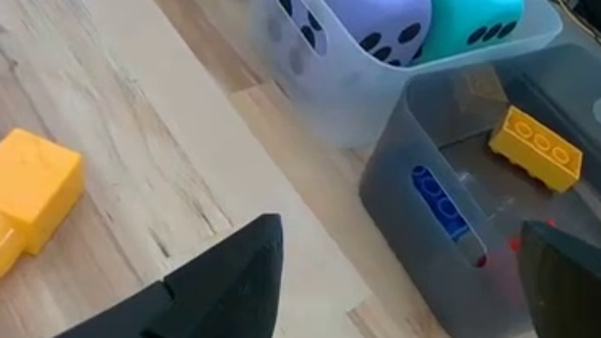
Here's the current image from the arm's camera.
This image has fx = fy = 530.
Along the camera's viewing axis, point (465, 2) is 33.5 centimetres out.
Point (187, 329) is at a depth of 6.4 centimetres.
Looking through the camera, point (492, 80) is about 33.5 centimetres away.
The direct distance between point (57, 197) and point (492, 80) works out to 25.9 centimetres.
